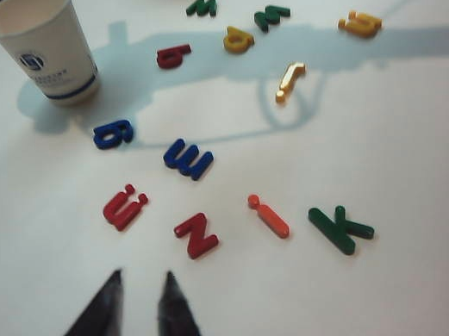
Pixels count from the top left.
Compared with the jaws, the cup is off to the left.
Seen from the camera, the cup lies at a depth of 30.0 cm.
